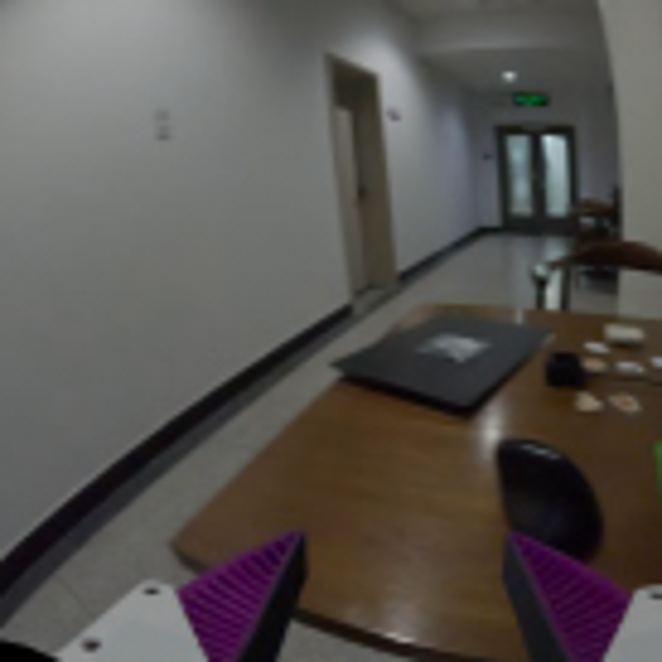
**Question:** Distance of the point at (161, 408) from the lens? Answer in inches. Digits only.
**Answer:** 71

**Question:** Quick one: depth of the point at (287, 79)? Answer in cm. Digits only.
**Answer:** 241

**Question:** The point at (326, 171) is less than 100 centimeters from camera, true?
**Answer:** no

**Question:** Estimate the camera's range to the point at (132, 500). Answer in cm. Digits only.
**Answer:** 142

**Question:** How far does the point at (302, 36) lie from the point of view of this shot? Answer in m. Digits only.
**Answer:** 2.45

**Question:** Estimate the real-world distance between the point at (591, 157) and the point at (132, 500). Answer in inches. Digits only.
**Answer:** 261

